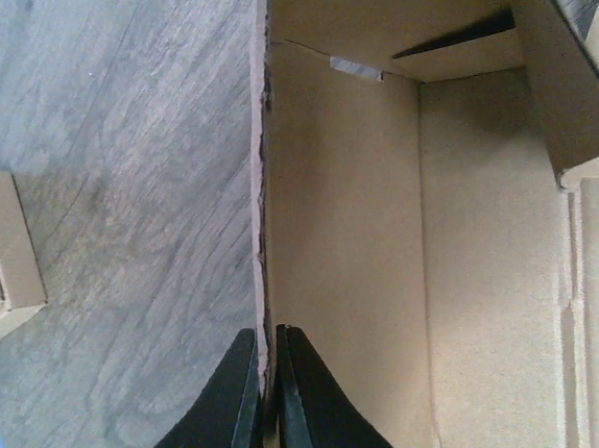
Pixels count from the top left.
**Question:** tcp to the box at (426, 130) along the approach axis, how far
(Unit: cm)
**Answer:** 7.6

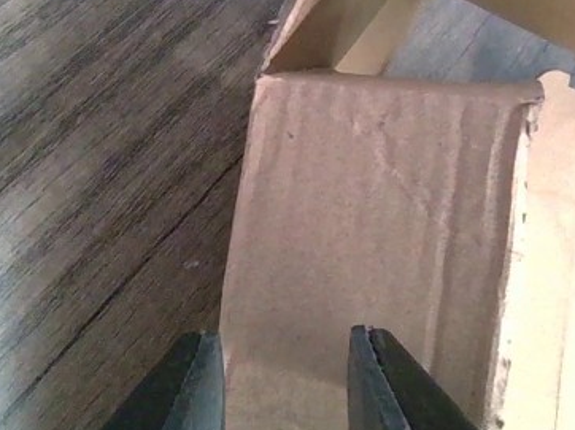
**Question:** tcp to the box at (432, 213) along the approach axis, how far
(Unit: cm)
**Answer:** 1.2

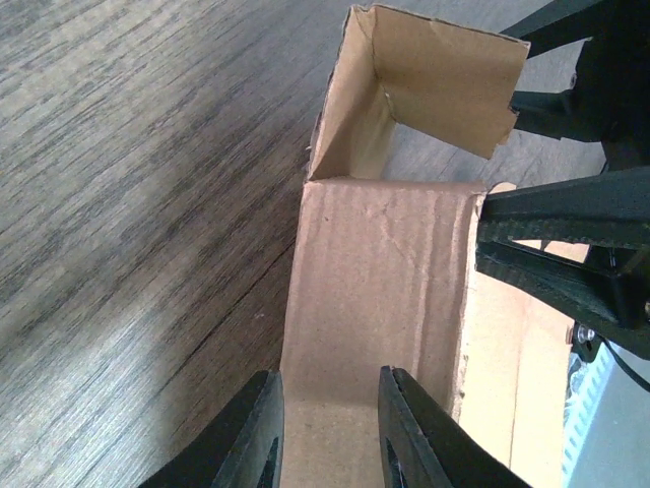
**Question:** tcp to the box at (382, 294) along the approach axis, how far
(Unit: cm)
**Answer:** 1.5

